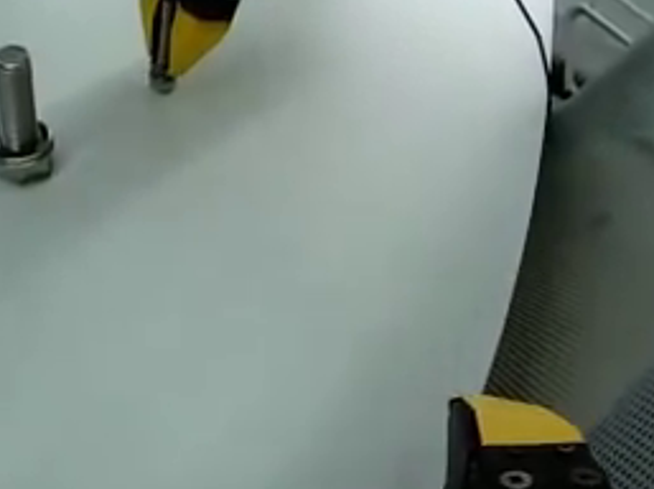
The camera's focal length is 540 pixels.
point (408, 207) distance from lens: 0.306 meters
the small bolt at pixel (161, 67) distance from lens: 0.297 meters
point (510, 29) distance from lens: 0.583 meters
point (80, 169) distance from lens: 0.251 meters
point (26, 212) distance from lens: 0.223 meters
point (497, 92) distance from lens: 0.444 meters
